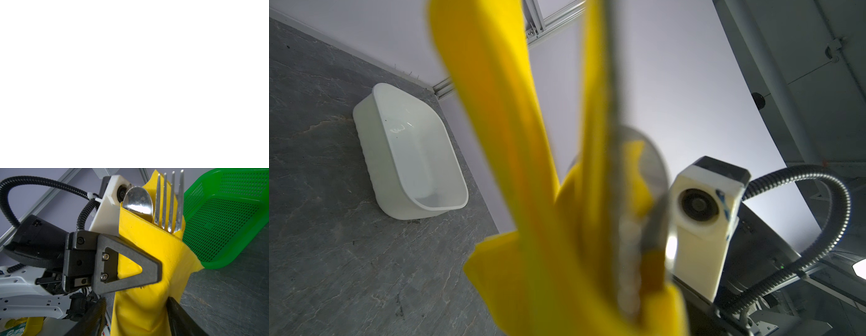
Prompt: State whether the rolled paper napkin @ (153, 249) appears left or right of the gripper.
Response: right

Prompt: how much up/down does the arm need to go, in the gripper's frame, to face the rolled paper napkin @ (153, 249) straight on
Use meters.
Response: up 0.05

